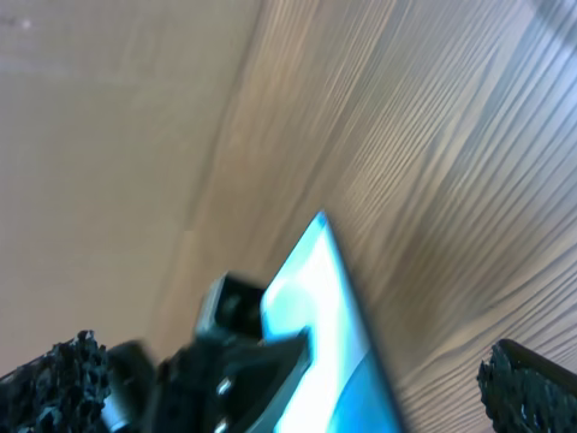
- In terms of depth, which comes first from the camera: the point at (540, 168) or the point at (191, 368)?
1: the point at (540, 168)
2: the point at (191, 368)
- 2
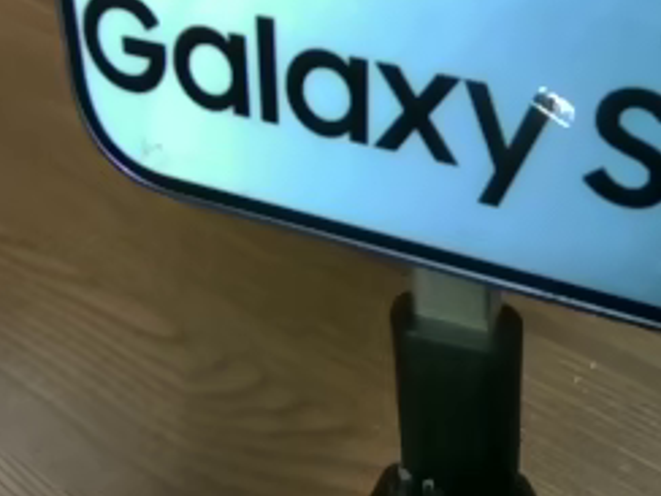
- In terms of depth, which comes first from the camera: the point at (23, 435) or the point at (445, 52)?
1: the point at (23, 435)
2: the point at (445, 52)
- 2
